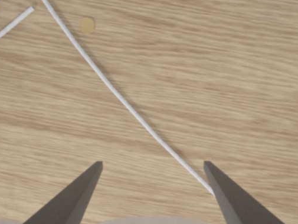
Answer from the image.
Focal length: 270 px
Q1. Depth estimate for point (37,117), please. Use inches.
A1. 15.3 inches or so.

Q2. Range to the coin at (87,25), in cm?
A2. 35.1 centimetres.

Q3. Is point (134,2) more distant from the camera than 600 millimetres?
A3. No

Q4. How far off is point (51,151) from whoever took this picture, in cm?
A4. Its depth is about 39.8 centimetres.

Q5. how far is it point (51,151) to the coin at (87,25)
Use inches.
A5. About 7.4 inches apart.

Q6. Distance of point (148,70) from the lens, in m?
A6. 0.359 metres from the camera.

